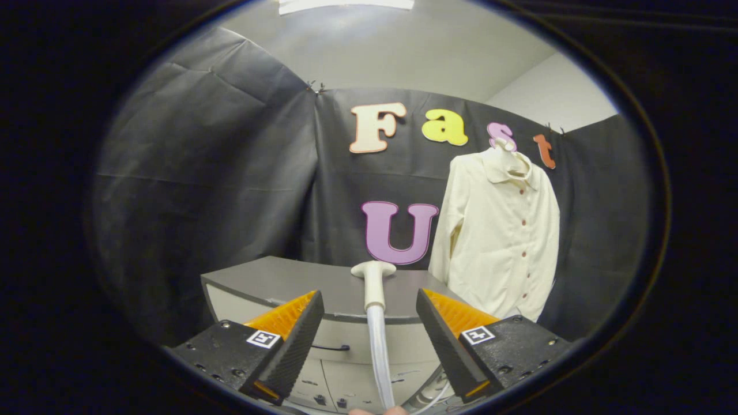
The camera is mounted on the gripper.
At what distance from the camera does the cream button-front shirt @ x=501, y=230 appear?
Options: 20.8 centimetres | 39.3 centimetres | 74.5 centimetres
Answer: 39.3 centimetres
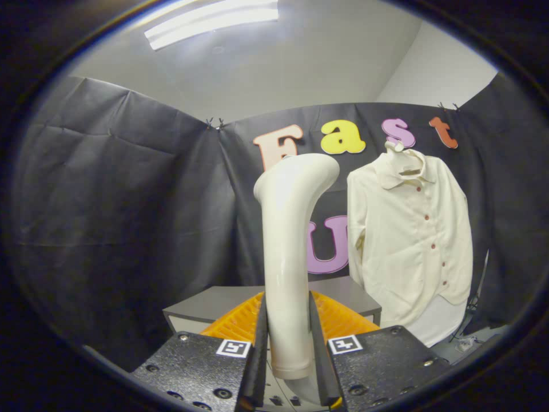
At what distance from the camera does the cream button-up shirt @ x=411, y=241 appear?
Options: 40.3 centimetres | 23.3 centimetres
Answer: 40.3 centimetres
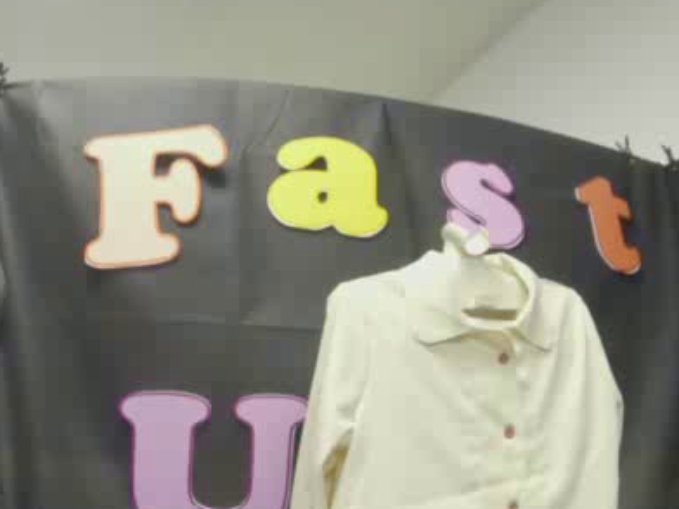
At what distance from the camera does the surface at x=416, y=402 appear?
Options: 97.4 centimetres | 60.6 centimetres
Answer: 60.6 centimetres
